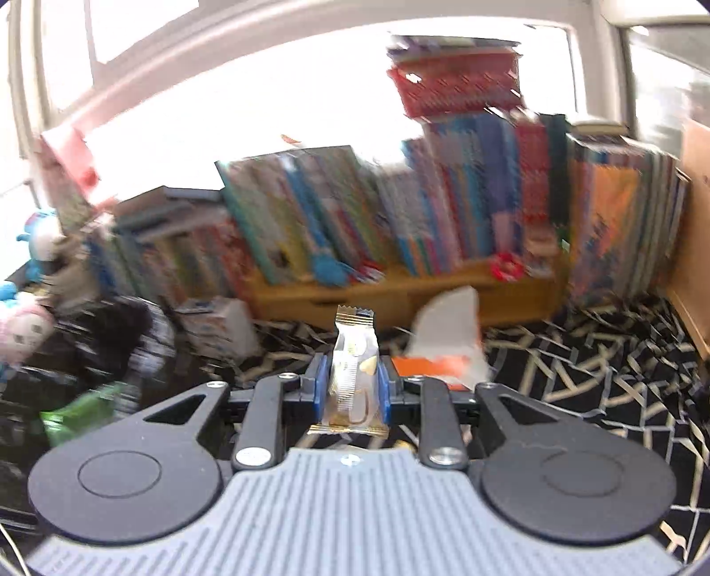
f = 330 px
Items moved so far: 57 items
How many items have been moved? 57 items
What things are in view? Books, a small packet, a gripper, a black bag, patterned cloth, soft toys, windows
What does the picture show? A gripper holds a small shiny packet over a black-and-white patterned surface, with a row of books in front of bright windows.
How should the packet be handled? Grip it gently by its sides, without crushing it
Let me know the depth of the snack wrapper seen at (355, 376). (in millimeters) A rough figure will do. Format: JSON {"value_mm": 121}
